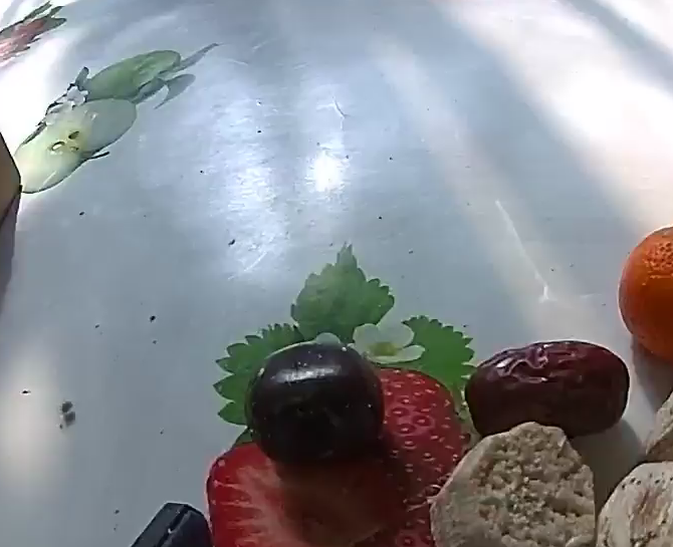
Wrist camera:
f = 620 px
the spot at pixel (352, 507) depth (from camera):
4 in.
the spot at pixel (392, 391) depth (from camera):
5 in.
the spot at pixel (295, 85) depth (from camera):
9 in.
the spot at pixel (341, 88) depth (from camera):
8 in.
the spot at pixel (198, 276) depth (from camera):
6 in.
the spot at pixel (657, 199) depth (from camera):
6 in.
